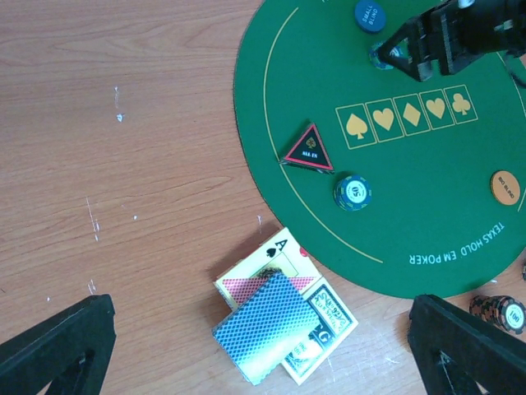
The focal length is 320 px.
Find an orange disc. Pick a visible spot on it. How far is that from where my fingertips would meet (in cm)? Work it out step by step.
Where the fingertips would meet: pixel (262, 315), depth ≈ 9.5 cm
Orange disc: pixel (505, 186), depth ≈ 44.8 cm
Ahead = object depth - fingertip depth = 44.8 - 9.5 = 35.3 cm
Right of the fingertips ≈ 34.6 cm
Down from the fingertips ≈ -5.2 cm
Straight-line distance = sqrt(ahead^2 + right^2 + down^2) = sqrt(35.3^2 + 34.6^2 + (-5.2)^2) = 49.7 cm
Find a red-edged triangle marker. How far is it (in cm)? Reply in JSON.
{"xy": [311, 150], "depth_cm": 37.2}
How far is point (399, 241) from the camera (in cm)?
39.2
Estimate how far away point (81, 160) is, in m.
0.317
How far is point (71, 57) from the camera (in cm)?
33.3
